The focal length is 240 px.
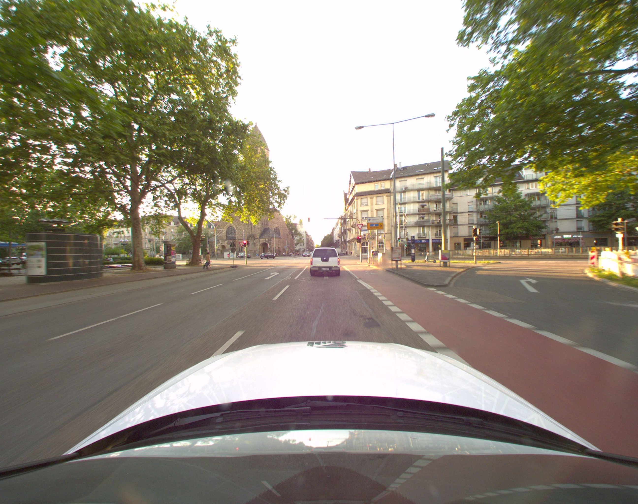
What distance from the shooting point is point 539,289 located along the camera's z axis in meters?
8.62

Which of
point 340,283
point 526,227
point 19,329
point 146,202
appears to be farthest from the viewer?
point 526,227

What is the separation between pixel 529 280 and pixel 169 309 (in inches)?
569

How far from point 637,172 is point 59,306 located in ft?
112

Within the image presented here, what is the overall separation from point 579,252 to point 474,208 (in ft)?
72.7

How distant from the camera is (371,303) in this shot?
6.89 m

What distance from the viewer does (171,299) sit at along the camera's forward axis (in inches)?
334

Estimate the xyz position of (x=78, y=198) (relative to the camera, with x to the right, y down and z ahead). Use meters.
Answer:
(-19.55, -4.06, 19.06)

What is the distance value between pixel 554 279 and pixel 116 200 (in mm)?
35621

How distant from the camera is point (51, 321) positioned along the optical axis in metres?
5.99

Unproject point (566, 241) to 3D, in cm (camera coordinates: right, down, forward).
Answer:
(4851, -185, 4762)

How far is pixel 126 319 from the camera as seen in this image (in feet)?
18.9

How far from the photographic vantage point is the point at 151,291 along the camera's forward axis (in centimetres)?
1082

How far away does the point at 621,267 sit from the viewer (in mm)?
11758

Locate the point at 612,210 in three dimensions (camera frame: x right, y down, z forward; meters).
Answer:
(49.51, -6.78, 40.88)

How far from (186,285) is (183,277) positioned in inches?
238

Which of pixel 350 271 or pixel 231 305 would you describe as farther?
pixel 350 271

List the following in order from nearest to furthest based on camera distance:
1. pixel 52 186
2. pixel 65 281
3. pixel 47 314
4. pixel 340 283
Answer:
pixel 47 314, pixel 340 283, pixel 65 281, pixel 52 186

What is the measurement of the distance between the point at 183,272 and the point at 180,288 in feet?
35.7

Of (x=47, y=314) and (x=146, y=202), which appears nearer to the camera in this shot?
(x=47, y=314)

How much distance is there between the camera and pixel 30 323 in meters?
5.85

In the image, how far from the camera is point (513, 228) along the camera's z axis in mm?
44715

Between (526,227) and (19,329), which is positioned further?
(526,227)
